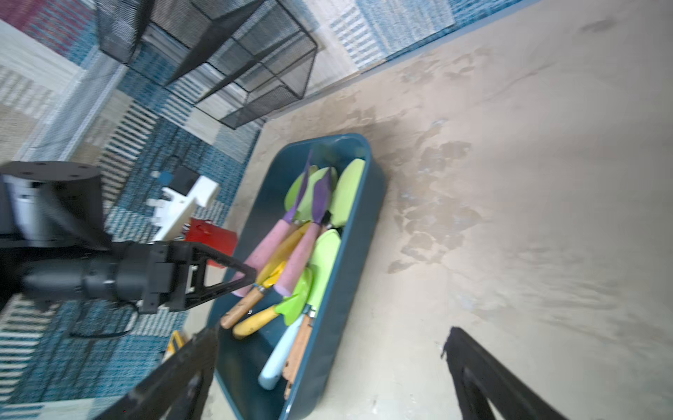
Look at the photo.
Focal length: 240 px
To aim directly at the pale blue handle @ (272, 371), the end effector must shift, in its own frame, down.
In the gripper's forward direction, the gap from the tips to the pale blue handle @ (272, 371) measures 131 mm.
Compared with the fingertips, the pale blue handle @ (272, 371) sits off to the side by 84 mm left.
